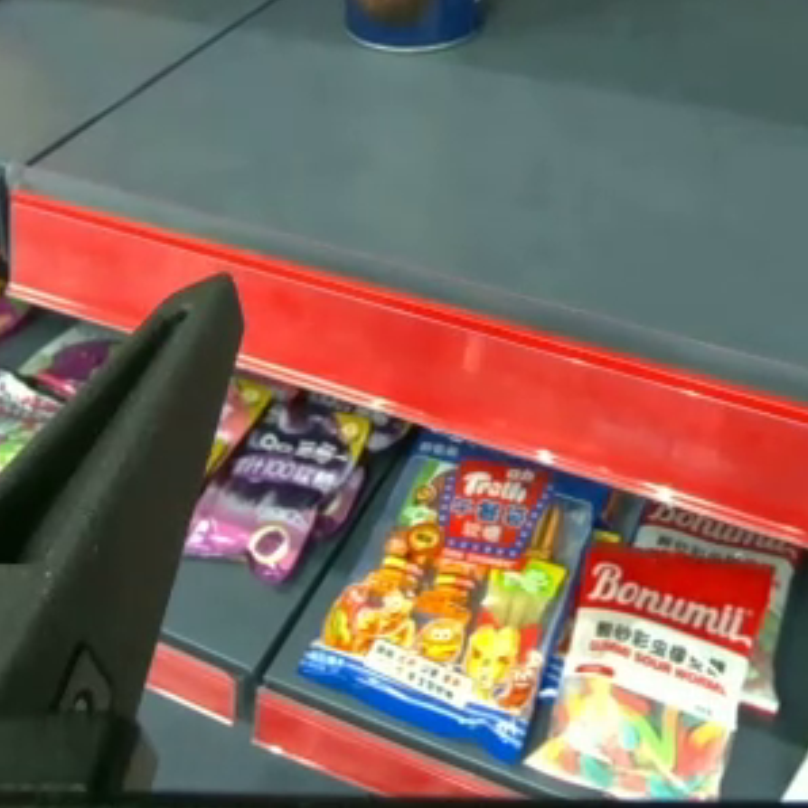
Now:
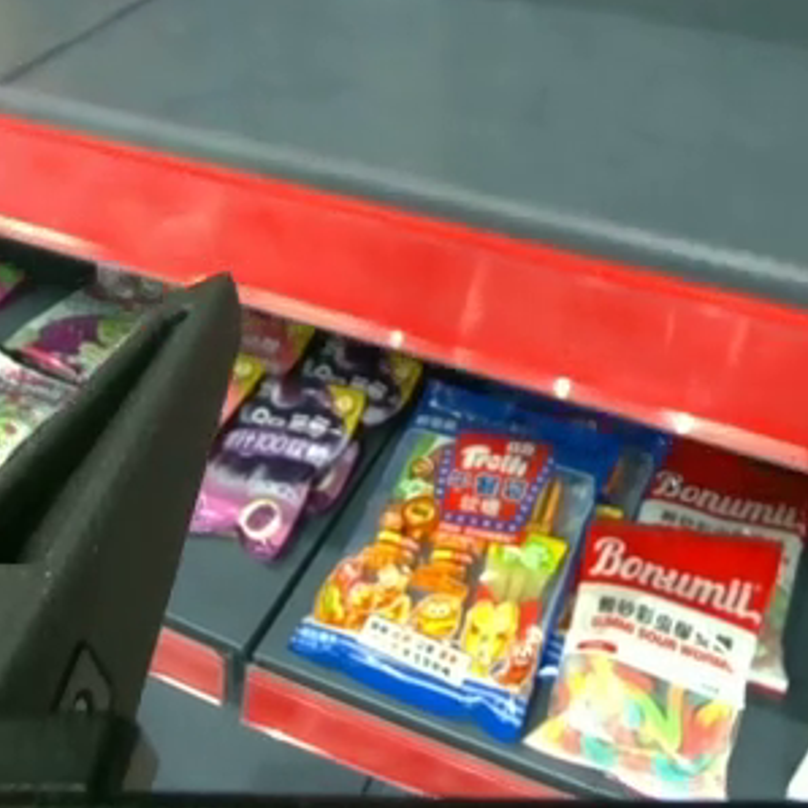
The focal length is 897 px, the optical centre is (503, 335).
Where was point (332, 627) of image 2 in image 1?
[339, 651]
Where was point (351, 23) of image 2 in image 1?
[360, 98]
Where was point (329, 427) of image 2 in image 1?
[335, 453]
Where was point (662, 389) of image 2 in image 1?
[643, 460]
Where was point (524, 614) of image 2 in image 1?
[525, 638]
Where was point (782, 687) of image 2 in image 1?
[773, 708]
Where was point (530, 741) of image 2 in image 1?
[530, 762]
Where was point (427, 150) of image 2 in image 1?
[433, 236]
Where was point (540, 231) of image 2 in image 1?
[538, 318]
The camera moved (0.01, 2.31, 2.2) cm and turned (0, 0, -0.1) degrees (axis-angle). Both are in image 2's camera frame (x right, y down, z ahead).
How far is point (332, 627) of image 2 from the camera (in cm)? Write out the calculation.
Match in image 1: (339, 651)
Lens distortion: small
Without the rotation = (339, 651) rotated by (0, 0, 0.1) degrees = (338, 651)
Parallax in y = 651 - 627 = 24 px
Pixels from centre = 651 - 335 = 316 px
Depth = (focal length * move down - pixels from centre * move ahead) / parallax = (897 * 2.31 - 316 * 2.2) / 24 = (2072.07 - 695.2) / 24 = 1376.87 / 24 = 57.4 cm
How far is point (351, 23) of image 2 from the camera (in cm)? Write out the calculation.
Match in image 1: (360, 98)
Lens distortion: small
Without the rotation = (360, 98) rotated by (0, 0, 0.1) degrees = (360, 98)
Parallax in y = 98 - 23 = 75 px
Pixels from centre = 98 - 335 = -237 px
Depth = (focal length * move down - pixels from centre * move ahead) / parallax = (897 * 2.31 - (-237) * 2.2) / 75 = (2072.07 - (-521.4)) / 75 = 2593.47 / 75 = 34.6 cm
